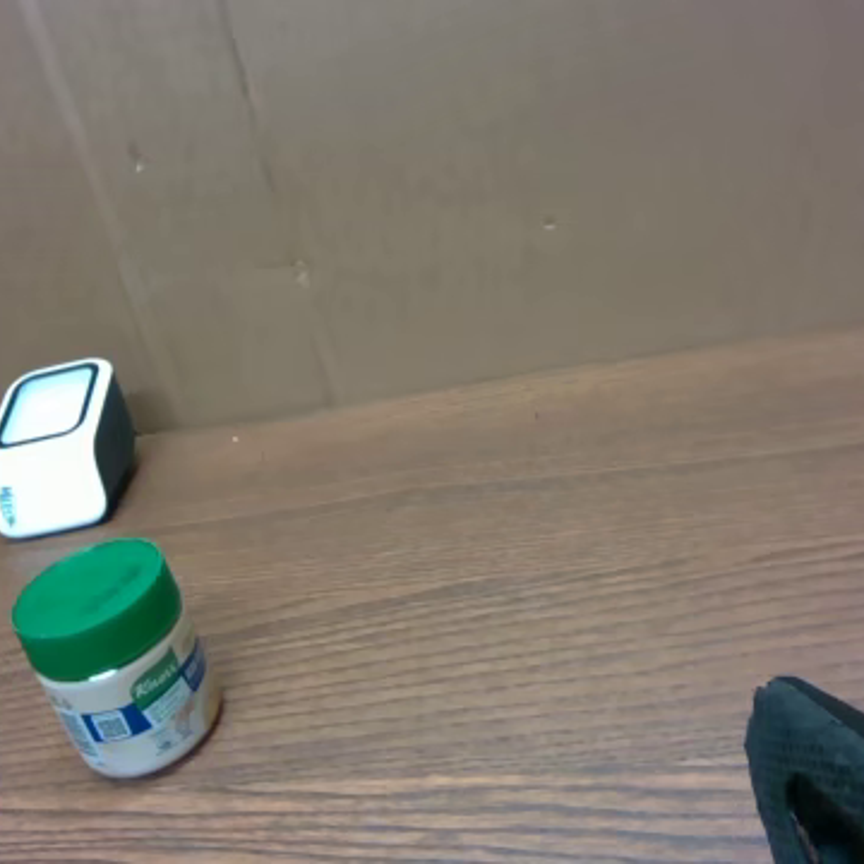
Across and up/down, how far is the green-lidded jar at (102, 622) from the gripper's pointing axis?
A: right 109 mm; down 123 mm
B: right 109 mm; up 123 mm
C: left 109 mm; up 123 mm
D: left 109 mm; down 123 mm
D
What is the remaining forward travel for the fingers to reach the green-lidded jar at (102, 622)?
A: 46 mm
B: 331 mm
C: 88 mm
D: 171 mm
D
